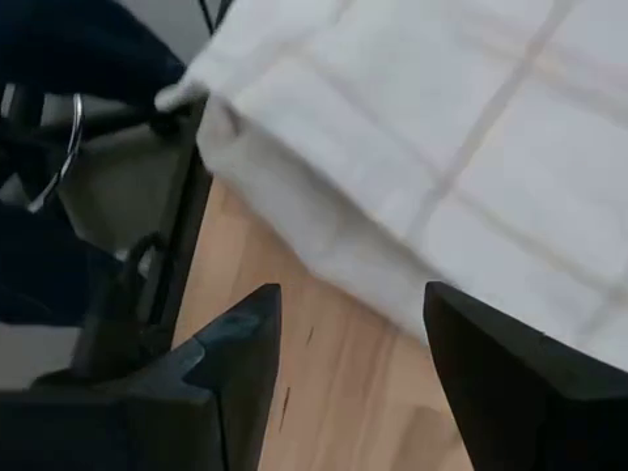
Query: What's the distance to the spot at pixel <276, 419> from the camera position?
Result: 166 millimetres.
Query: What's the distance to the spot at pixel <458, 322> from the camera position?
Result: 85 millimetres.
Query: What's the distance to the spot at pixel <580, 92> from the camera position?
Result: 166 millimetres.
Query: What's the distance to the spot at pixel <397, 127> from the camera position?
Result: 174 millimetres.
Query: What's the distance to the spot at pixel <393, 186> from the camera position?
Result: 171 millimetres.
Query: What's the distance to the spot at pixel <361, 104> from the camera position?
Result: 177 millimetres.
